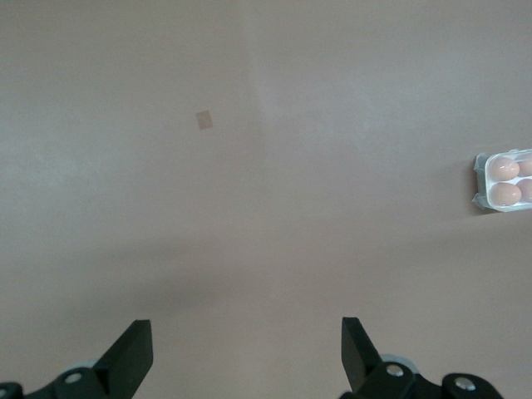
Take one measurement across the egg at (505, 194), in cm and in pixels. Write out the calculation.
True size ≈ 3.8 cm
Edge pixels: (505, 183), (505, 205)
Size in pixels = 205 - 183 = 22 px
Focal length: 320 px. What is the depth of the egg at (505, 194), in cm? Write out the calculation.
Depth = focal length × true size / size in pixels = 320 × 3.8 / 22 = 55.3 cm
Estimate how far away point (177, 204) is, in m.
0.570
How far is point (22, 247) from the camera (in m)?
0.566
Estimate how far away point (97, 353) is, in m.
0.589
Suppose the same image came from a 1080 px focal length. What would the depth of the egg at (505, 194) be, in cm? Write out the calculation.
Depth = focal length × true size / size in pixels = 1080 × 3.8 / 22 = 186.5 cm
